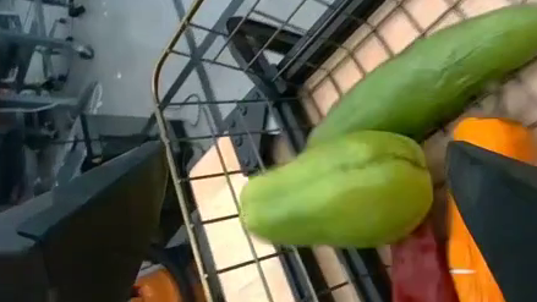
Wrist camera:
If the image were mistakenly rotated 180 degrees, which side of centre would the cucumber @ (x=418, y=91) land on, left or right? left
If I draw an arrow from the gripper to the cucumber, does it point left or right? right
